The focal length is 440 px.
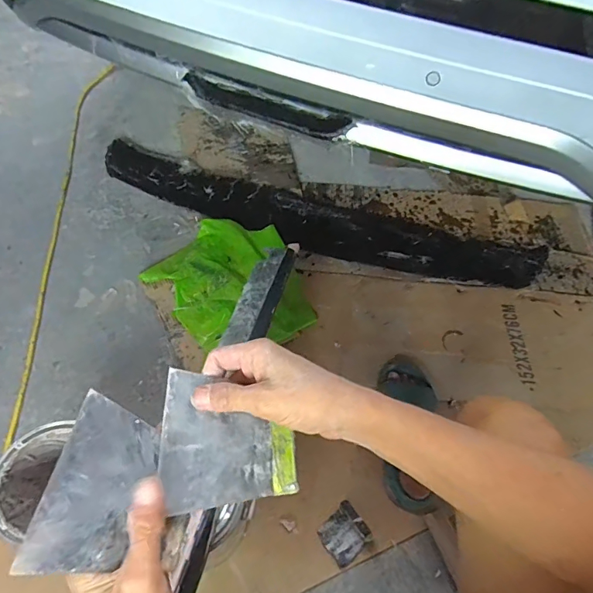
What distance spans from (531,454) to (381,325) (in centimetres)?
68.2

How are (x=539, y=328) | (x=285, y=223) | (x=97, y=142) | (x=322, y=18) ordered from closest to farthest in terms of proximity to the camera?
(x=322, y=18) → (x=539, y=328) → (x=285, y=223) → (x=97, y=142)

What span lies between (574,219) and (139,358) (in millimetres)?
1184

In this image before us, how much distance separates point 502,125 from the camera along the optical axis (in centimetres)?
62.6

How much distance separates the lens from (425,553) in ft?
2.429

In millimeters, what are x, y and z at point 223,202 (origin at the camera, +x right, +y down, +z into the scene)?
(-194, -250, 1158)

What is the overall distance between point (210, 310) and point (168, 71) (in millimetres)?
475

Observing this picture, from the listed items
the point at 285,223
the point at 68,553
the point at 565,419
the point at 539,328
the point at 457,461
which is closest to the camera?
the point at 68,553

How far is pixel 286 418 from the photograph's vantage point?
1.032 ft

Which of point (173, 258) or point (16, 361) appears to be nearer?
point (16, 361)

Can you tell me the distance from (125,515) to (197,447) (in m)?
0.063

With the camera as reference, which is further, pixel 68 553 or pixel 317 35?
pixel 317 35

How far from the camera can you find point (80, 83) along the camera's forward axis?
4.817 feet

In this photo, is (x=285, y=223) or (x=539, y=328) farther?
(x=285, y=223)

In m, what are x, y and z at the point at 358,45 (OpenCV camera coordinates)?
(0.087, -0.356, 0.619)

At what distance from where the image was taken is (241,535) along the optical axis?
748 mm

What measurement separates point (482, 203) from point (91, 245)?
3.490ft

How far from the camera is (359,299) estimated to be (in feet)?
3.401

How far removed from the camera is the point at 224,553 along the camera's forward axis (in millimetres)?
727

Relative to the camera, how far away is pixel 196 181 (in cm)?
119.5

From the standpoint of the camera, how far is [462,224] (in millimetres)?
1210

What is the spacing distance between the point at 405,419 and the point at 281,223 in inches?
35.51

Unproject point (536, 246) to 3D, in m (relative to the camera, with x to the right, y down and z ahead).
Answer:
(0.631, -0.131, 1.149)
